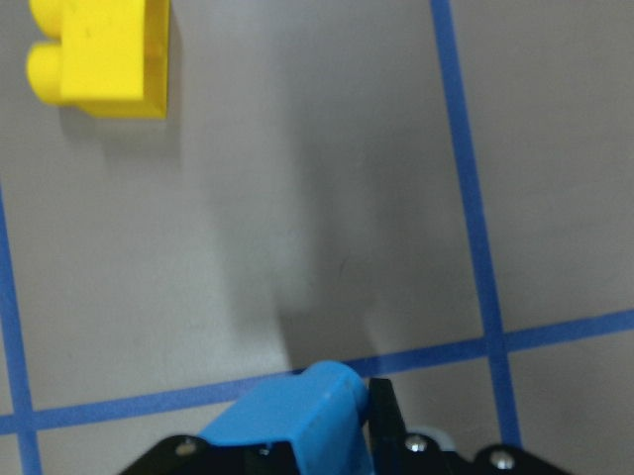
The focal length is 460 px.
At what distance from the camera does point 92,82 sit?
20.8 centimetres

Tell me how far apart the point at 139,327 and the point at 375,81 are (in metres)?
0.172

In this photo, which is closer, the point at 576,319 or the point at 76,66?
the point at 76,66

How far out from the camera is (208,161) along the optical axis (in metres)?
0.233

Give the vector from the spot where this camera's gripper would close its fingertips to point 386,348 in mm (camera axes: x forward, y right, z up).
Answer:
(71, 21, 2)

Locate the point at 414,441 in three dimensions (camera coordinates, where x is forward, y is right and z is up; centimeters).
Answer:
(11.3, 2.3, -5.0)

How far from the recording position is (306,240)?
9.15 inches

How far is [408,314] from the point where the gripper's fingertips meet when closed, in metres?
0.081

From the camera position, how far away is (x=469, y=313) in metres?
0.232

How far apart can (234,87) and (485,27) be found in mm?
131

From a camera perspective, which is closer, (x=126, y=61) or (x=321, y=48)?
(x=126, y=61)

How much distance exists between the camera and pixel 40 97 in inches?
8.64

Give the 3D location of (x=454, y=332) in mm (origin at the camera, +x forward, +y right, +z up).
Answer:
(232, 68, -47)

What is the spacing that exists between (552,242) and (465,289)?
0.164 feet

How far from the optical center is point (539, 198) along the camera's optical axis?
0.762 feet

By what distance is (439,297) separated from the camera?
232mm

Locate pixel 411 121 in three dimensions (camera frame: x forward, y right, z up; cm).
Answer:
(23.3, 4.7, 6.0)

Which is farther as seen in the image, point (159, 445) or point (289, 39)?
point (289, 39)

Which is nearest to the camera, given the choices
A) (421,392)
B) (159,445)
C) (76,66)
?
(159,445)

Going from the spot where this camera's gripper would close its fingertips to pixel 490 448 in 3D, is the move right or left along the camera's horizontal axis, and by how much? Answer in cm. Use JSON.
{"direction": "right", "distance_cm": 2.8}

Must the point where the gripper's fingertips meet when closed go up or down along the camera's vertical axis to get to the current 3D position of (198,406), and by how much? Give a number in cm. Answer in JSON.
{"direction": "down", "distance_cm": 2.7}

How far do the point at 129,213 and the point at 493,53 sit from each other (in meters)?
0.202

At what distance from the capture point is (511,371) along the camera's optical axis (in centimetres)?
23.1

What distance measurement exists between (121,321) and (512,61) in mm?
238

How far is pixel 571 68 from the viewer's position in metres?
0.233

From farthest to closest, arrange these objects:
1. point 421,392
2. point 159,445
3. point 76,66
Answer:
point 421,392 > point 76,66 > point 159,445

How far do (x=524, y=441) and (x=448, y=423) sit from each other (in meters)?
0.040
